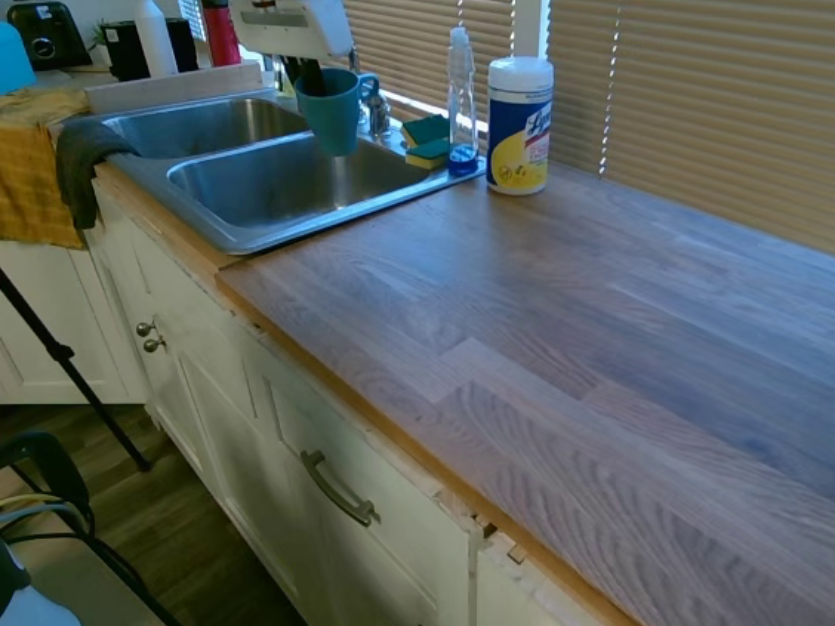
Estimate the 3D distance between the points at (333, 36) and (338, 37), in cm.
0.6
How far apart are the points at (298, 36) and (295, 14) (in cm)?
2.6
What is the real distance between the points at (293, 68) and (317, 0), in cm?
12.9
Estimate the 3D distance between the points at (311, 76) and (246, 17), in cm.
11.3
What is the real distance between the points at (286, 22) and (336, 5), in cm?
7.6
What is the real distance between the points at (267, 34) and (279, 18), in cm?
4.1
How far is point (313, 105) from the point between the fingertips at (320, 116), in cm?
2.5
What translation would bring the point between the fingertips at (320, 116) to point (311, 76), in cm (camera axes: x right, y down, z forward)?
0.1, -3.9, -5.0
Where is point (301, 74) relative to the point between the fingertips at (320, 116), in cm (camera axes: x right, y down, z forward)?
-1.3, -4.1, -4.9
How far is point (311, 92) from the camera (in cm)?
77.7
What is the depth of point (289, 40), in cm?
72.8
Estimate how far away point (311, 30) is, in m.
0.69
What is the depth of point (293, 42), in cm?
72.4
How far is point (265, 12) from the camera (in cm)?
72.9
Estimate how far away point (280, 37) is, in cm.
73.6
